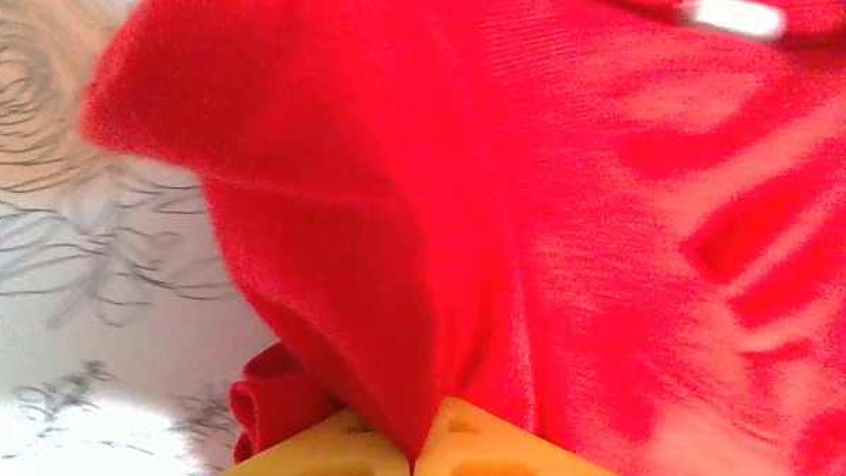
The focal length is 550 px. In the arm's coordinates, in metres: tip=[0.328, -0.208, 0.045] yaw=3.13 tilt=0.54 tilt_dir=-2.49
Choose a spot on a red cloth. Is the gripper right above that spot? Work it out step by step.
Red cloth: pixel (513, 192)
Going straight down, the gripper lands at: (356, 371)
Gap right in the picture: about 0.040 m
Gap up in the picture: about 0.037 m
Picture right, in the arm's axes = (cos(yaw), sin(yaw)) = (cos(3.13), sin(3.13)) = (-1.000, 0.012)
Picture up, in the arm's axes = (-sin(yaw), cos(yaw)) = (-0.012, -1.000)
Move = gap right * picture right + gap up * picture up = 0.040 * (-1.000, 0.012) + 0.037 * (-0.012, -1.000) = (-0.040, -0.037) m
Target = tip + move = (0.328, -0.208) + (-0.040, -0.037) = (0.288, -0.245) m
Distance to move = sqrt((-0.040)^2 + (-0.037)^2) = 0.054 m
Lined up (within 0.02 m)? 0.054 >= 0.02, so no
